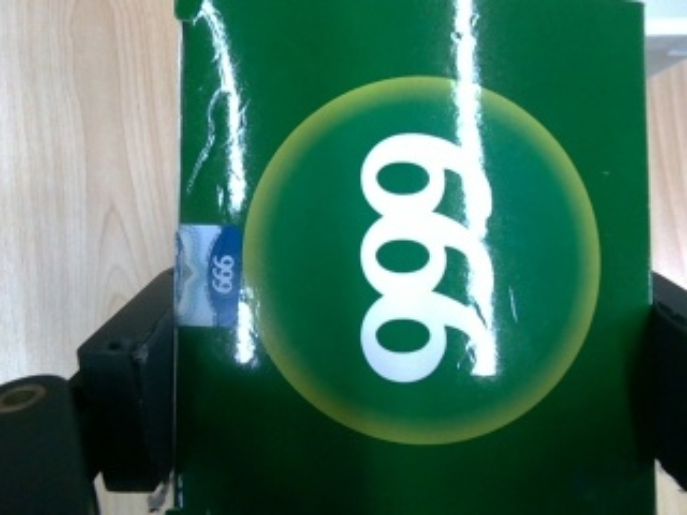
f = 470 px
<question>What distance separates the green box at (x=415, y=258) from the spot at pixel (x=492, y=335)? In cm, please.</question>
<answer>Best guess: 1.4 cm.</answer>
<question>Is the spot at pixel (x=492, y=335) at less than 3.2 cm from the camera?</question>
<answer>no</answer>
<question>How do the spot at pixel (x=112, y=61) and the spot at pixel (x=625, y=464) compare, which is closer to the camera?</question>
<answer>The spot at pixel (x=625, y=464), I think.</answer>
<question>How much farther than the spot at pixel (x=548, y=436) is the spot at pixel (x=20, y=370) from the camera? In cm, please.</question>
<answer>It's 17.7 cm farther away.</answer>
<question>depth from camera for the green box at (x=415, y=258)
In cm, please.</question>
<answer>Maybe 6.1 cm.</answer>
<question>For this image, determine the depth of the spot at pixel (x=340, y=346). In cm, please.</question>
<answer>Approximately 6.1 cm.</answer>
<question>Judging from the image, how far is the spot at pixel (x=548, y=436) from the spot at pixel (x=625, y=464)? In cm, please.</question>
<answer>approx 1.2 cm</answer>
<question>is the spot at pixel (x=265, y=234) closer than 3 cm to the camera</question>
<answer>no</answer>
